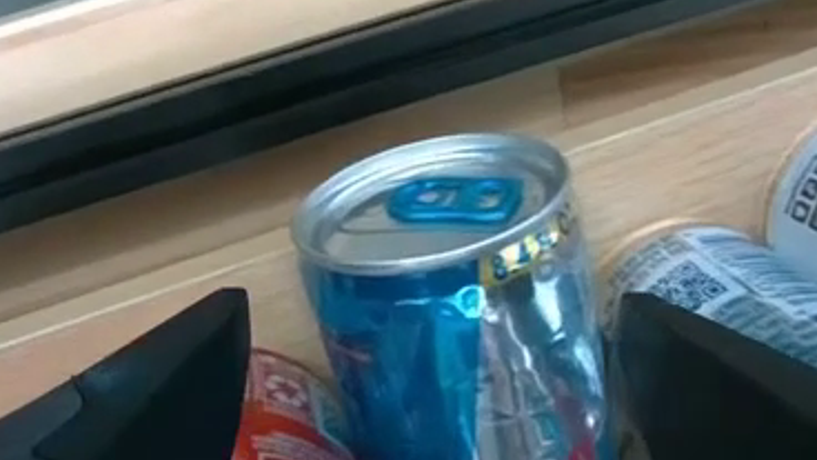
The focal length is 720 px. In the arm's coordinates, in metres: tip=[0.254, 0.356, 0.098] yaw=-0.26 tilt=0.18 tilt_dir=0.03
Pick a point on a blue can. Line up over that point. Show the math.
Blue can: pixel (465, 370)
Going straight down, the gripper lands at: (426, 303)
Error right in the image ≈ 0.006 m
Error up in the image ≈ -0.013 m
Image right, in the arm's axes = (cos(yaw), sin(yaw)) = (cos(-0.26), sin(-0.26)) = (0.966, -0.257)
Image up, in the arm's axes = (-sin(yaw), cos(yaw)) = (0.257, 0.966)
Move = error right × image right + error up × image up = 0.006 × (0.966, -0.257) + (-0.013) × (0.257, 0.966) = (0.002, -0.014) m
Target = tip + move = (0.254, 0.356) + (0.002, -0.014) = (0.256, 0.342) m
Length of the move = √(0.002² + (-0.014)²) = 0.014 m
Already lined up (within 0.02 m)? 0.014 < 0.02, so yes
